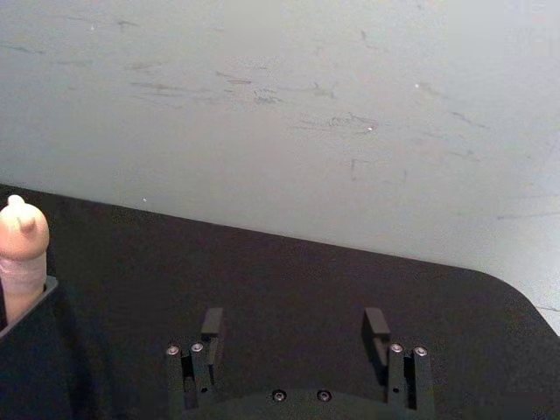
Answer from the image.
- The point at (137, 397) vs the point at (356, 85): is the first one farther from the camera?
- No
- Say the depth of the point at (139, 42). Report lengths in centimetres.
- It's about 36.3 centimetres away.
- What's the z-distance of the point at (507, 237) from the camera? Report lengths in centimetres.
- Close to 41.6 centimetres.
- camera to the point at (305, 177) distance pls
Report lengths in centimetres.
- About 41.1 centimetres.
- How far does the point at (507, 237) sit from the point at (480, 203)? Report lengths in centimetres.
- Straight line: 6.2 centimetres.
